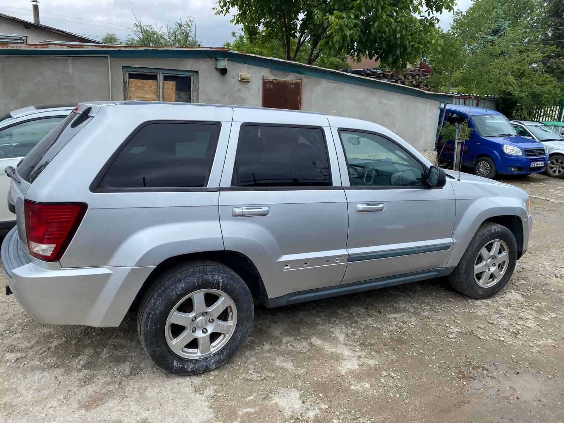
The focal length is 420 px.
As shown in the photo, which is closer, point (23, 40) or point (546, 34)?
point (23, 40)

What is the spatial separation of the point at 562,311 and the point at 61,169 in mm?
4671

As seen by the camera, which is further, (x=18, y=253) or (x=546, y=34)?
(x=546, y=34)

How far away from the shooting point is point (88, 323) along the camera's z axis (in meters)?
2.66

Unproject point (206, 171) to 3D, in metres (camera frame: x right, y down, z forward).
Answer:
(-0.52, -0.27, 2.86)

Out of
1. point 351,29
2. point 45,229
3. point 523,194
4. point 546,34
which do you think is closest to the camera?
point 45,229

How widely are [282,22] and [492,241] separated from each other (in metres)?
10.7

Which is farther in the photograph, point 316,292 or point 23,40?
point 23,40

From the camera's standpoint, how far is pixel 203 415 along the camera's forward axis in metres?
2.60

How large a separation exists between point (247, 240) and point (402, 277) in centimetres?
171

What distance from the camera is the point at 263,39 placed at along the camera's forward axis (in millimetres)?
13914

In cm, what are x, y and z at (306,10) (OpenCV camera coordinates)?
(68, -552, 1148)

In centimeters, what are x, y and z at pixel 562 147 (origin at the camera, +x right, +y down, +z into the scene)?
(904, -207, 1346)

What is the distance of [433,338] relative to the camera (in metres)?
3.62

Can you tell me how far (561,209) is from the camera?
8977 millimetres

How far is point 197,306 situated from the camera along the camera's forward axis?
9.32 feet

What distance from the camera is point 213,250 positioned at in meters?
2.83

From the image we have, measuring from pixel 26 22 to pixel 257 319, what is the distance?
2045 cm

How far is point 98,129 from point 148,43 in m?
23.9

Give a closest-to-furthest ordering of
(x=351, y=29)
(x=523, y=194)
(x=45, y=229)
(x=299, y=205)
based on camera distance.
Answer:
(x=45, y=229), (x=299, y=205), (x=523, y=194), (x=351, y=29)

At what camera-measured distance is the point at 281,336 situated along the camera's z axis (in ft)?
11.6

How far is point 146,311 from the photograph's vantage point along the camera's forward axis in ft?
8.88

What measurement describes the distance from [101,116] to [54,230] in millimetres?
770
